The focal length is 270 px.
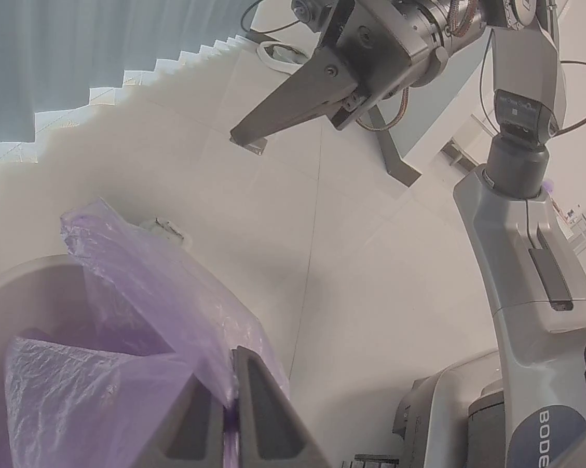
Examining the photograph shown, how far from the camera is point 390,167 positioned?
1266 millimetres

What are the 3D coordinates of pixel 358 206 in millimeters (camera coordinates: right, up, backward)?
(232, 95, -950)

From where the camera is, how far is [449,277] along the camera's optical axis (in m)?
0.98

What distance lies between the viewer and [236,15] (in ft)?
4.27

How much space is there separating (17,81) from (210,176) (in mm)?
520

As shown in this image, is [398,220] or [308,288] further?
[398,220]

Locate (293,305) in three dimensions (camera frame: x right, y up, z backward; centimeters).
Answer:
(0.3, -15.3, -58.2)

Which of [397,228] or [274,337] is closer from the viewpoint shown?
[274,337]

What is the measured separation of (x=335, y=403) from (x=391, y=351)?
22.0 cm

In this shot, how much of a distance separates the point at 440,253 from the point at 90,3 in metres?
1.37

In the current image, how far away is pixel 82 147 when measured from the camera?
0.52 meters

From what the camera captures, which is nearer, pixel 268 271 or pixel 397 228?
pixel 268 271

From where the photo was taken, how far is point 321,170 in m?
0.97

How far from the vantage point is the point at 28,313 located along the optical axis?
173 millimetres

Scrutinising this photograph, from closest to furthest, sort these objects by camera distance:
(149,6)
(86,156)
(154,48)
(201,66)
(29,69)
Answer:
(29,69)
(86,156)
(149,6)
(154,48)
(201,66)

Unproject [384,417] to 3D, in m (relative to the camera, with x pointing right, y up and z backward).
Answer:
(0.216, -0.395, -0.530)

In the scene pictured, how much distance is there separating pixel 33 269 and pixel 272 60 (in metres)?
1.72

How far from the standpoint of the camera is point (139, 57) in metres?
0.73

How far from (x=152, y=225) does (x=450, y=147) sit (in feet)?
7.87

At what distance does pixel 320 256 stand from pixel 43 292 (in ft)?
2.00

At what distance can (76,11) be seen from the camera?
1.142ft

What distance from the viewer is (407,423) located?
364 mm

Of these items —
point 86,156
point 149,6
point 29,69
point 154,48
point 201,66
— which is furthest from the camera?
point 201,66
